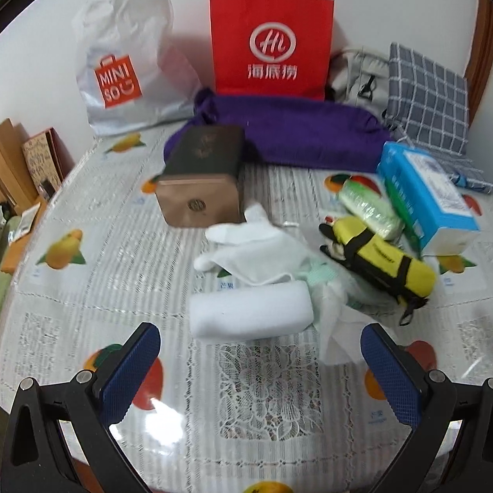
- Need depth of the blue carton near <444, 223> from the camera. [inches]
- 7.7 inches.
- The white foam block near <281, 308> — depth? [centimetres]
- 15.7 centimetres.
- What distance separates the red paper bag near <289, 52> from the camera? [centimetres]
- 33.0 centimetres.
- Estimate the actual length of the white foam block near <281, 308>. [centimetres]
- 8.3 centimetres.
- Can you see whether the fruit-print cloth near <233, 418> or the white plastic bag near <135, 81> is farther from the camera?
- The white plastic bag.
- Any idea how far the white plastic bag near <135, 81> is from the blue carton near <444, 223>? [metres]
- 0.491 metres.
